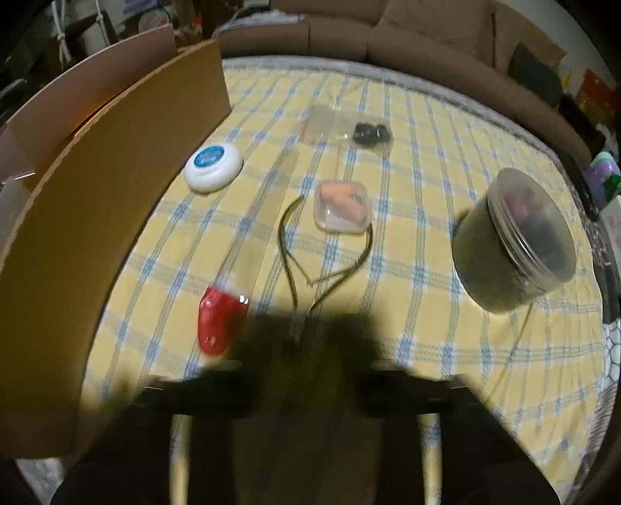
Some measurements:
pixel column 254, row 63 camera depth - 31.4 centimetres
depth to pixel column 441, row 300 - 13.1 centimetres
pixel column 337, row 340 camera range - 12.2 centimetres
